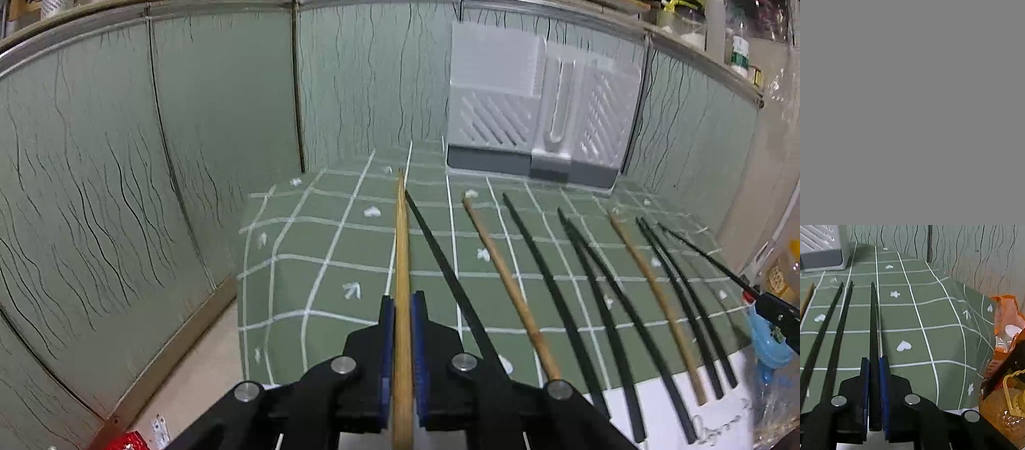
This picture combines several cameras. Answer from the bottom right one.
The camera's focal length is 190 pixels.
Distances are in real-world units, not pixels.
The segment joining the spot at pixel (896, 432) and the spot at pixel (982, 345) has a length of 21.8cm.
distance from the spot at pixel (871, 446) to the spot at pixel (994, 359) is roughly 43.9cm
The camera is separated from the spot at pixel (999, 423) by 34.0cm.
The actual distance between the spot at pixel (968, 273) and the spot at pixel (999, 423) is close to 50.6cm.
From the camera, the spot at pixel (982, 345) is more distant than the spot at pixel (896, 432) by 19.0cm.
